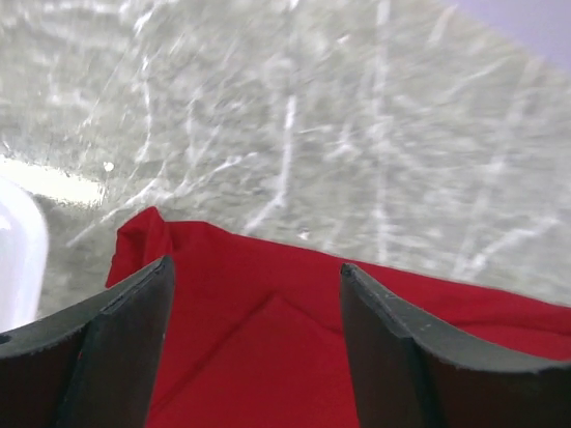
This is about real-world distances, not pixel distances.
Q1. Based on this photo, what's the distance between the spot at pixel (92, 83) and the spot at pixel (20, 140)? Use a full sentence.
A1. The real-world distance between the spot at pixel (92, 83) and the spot at pixel (20, 140) is approximately 3in.

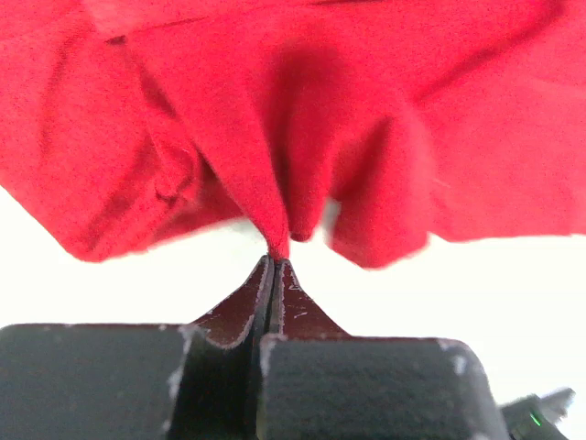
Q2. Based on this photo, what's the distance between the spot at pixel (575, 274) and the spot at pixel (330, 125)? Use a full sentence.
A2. The real-world distance between the spot at pixel (575, 274) and the spot at pixel (330, 125) is approximately 14in.

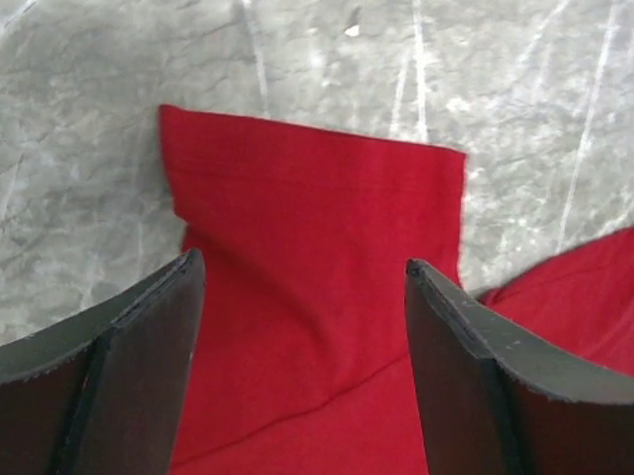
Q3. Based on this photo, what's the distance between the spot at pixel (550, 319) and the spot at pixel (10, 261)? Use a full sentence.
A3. The real-world distance between the spot at pixel (550, 319) and the spot at pixel (10, 261) is approximately 14in.

